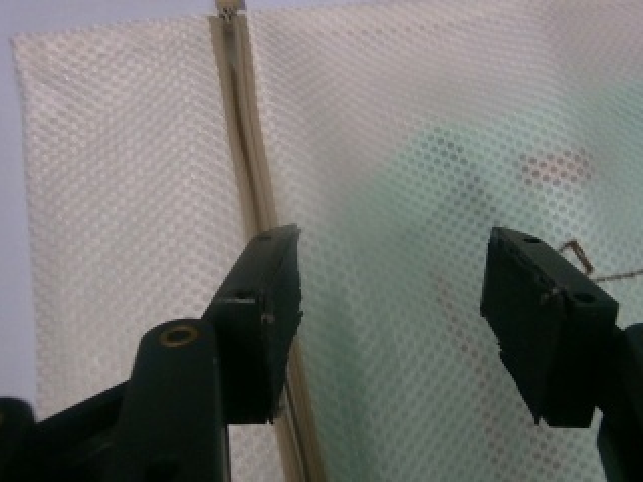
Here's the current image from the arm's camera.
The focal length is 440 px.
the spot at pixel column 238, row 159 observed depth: 6.7 in
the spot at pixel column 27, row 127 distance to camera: 6.8 in
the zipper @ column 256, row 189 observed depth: 6.6 in
